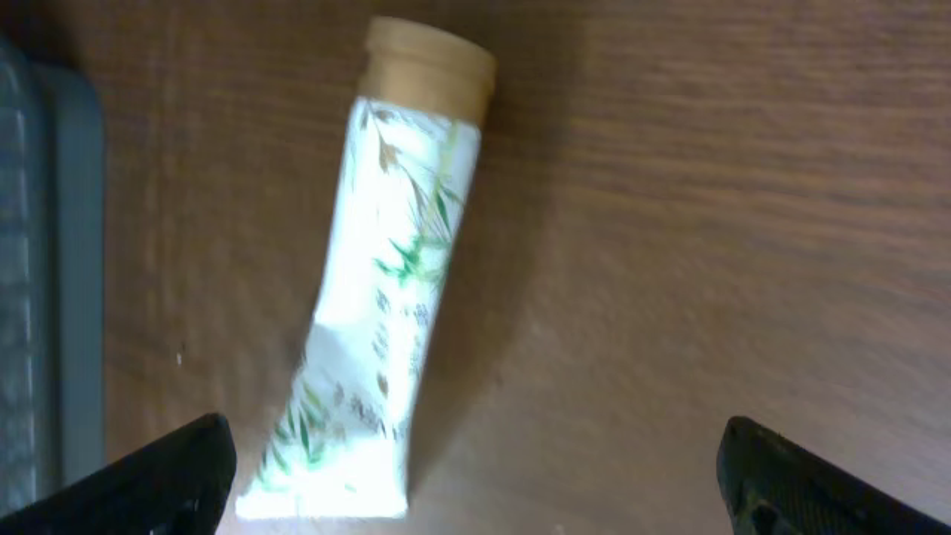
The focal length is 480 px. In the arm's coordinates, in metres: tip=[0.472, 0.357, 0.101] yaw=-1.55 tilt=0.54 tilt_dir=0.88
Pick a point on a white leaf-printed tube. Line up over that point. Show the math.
White leaf-printed tube: at (332, 473)
Spot straight below the gripper: (585, 333)
Gap right in the picture: about -0.097 m
Gap up in the picture: about -0.062 m
Picture right, in the arm's axes = (cos(yaw), sin(yaw)) = (cos(-1.55), sin(-1.55)) = (0.021, -1.000)
Picture up, in the arm's axes = (-sin(yaw), cos(yaw)) = (1.000, 0.021)
Move = gap right * picture right + gap up * picture up = -0.097 * (0.021, -1.000) + (-0.062) * (1.000, 0.021) = (-0.064, 0.096) m
New position = tip + move = (0.472, 0.357) + (-0.064, 0.096) = (0.408, 0.453) m
Distance to move = sqrt((-0.064)^2 + 0.096^2) = 0.115 m
Lined up before moving (within 0.02 m)? 0.115 >= 0.02, so no
